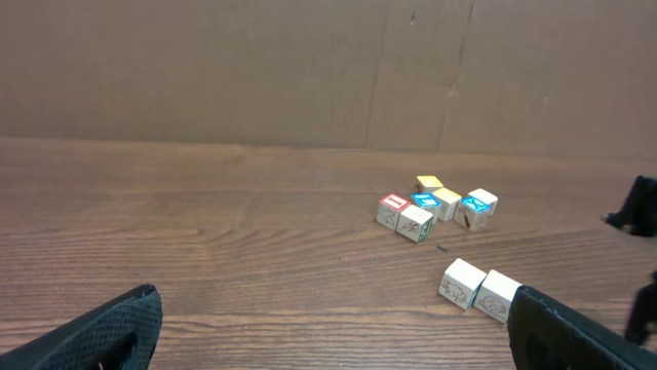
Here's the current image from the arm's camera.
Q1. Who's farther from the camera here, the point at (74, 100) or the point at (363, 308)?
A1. The point at (74, 100).

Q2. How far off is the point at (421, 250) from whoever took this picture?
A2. I'd estimate 38.9 cm.

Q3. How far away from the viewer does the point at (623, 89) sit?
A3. Depth: 63.7 cm.

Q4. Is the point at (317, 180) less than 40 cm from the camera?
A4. no

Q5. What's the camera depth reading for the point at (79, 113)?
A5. I'd estimate 56.0 cm.

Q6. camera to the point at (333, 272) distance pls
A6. 34.6 cm from the camera.

